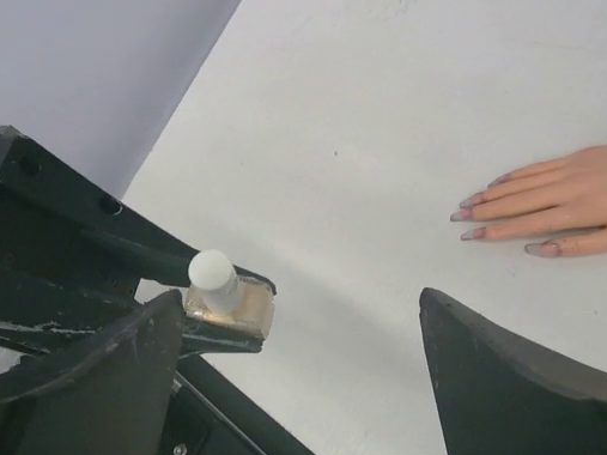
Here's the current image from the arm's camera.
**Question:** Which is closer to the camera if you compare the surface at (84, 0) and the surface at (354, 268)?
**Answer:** The surface at (354, 268).

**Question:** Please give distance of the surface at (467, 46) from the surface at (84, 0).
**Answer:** Approx. 19 inches.

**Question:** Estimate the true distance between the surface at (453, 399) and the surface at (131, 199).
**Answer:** Approx. 25 inches.

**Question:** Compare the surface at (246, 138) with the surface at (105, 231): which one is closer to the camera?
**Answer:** The surface at (105, 231).

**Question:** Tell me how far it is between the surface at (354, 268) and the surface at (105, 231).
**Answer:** Approx. 12 inches.

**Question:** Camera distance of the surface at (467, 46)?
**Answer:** Approx. 19 inches.

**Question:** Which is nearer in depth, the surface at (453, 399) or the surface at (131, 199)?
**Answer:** The surface at (453, 399).

